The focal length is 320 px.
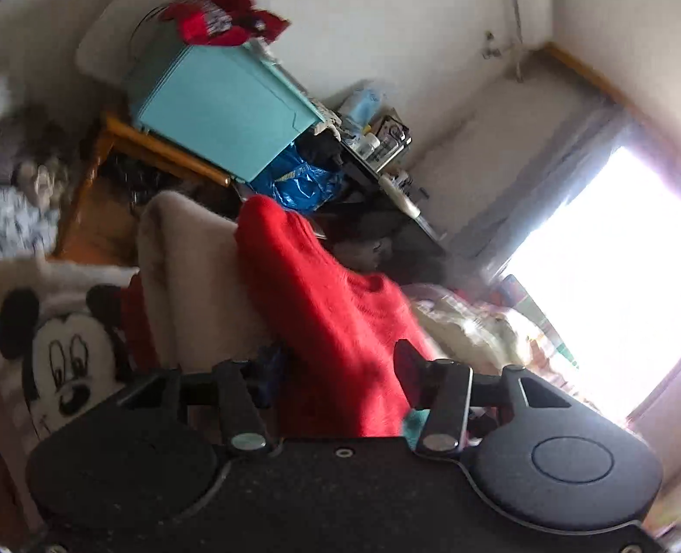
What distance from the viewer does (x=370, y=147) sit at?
1.29 m

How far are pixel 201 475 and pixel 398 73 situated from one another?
1.81 meters

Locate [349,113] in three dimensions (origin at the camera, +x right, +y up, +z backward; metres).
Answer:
(0.040, 0.755, -1.366)

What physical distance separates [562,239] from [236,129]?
1860mm

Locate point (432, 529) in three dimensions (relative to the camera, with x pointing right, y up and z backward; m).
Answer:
(0.014, -0.040, -0.038)

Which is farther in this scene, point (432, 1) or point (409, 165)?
point (409, 165)

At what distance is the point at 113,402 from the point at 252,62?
79.0cm

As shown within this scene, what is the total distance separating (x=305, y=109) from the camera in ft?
2.69

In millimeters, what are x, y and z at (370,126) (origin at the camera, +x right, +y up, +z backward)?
(147, 733, -1464)

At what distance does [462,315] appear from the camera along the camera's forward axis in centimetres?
100.0

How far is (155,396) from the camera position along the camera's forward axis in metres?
0.08

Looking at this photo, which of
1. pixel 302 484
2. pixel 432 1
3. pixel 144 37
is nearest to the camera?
pixel 302 484

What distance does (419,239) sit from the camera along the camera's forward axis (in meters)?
1.95

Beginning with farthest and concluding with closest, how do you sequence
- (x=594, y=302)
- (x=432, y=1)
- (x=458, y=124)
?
1. (x=458, y=124)
2. (x=594, y=302)
3. (x=432, y=1)

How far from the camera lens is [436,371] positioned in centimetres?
10.7

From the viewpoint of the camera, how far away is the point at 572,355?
1.48 m

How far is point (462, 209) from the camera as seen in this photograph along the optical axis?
1904mm

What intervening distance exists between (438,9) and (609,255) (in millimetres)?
1717

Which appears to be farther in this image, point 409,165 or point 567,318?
point 409,165

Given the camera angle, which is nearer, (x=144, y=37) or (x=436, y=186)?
(x=144, y=37)

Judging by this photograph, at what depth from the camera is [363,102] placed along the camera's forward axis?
4.553 feet

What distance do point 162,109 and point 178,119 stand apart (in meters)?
0.05

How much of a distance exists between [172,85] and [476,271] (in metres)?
1.61
